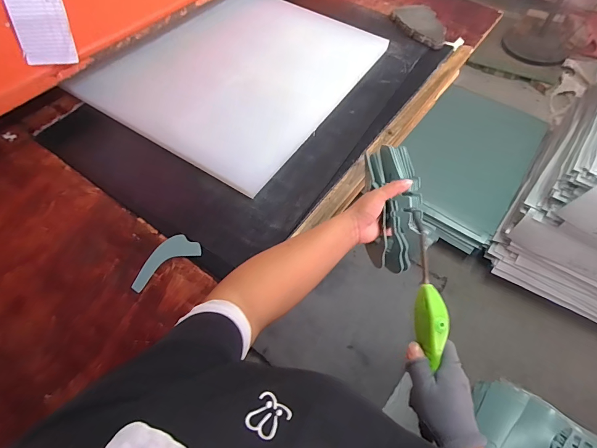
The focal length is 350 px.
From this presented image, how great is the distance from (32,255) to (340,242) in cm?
54.2

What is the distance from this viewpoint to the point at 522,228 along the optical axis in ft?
4.164

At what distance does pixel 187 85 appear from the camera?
764mm

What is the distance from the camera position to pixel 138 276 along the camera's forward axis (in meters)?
0.590

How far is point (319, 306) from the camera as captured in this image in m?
1.510

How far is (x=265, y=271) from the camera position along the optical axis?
0.438 m

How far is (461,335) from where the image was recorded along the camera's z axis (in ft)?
4.874

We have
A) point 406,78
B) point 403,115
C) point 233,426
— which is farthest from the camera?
point 406,78

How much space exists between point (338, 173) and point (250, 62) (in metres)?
0.380

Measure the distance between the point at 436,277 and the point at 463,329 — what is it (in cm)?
23.7

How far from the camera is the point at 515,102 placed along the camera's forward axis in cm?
214.1

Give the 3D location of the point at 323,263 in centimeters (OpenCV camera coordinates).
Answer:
(3.4, 5.4, 47.4)

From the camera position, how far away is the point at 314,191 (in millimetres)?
688

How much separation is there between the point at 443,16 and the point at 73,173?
108.0 cm

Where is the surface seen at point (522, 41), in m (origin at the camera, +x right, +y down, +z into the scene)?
(1.459, -1.190, 2.289)

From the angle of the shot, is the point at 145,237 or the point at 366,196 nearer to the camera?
the point at 366,196

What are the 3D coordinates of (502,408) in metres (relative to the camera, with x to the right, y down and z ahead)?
(0.654, 0.593, 1.129)

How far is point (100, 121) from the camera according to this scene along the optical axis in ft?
2.527

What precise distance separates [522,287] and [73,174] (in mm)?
1593

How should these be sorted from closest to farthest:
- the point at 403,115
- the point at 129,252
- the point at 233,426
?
the point at 233,426 < the point at 129,252 < the point at 403,115

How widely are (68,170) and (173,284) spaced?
336 mm

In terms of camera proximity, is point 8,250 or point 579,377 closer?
point 8,250

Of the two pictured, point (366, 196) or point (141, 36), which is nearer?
point (366, 196)
